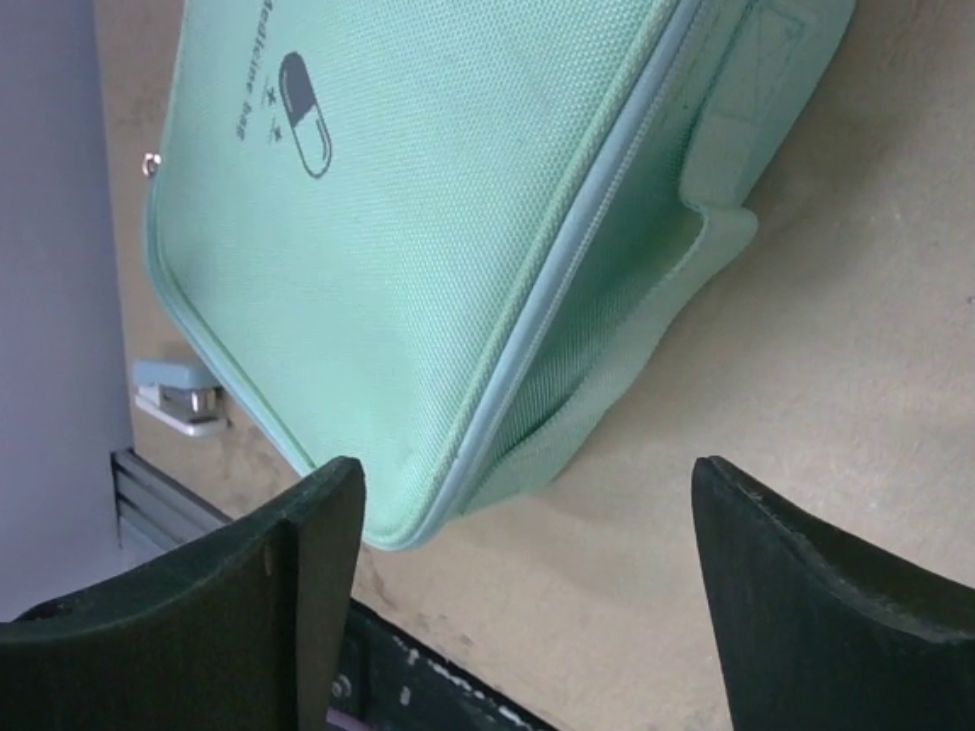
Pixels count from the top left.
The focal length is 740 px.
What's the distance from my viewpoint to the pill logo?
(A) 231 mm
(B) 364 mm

A

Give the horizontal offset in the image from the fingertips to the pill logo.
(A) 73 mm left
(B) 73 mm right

A

